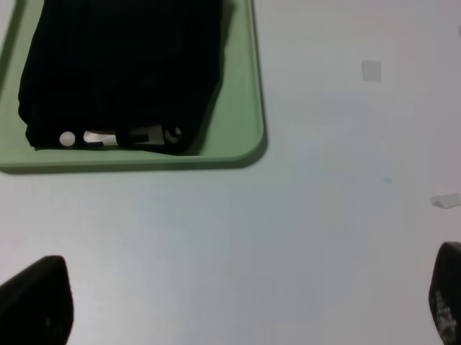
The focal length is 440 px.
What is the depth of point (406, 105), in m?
0.431
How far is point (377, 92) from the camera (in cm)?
43.9
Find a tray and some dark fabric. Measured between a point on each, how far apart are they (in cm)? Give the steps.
Tray: pixel (231, 140), depth ~ 39.8 cm
Dark fabric: pixel (114, 65), depth ~ 37.0 cm
Difference across the image ~ 11.6 cm
Depth difference = 39.8 - 37.0 = 2.8 cm
Straight-line distance = sqrt(difference across the image**2 + depth difference**2) = sqrt(11.6**2 + 2.8**2) = 11.9 cm
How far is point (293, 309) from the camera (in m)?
0.328
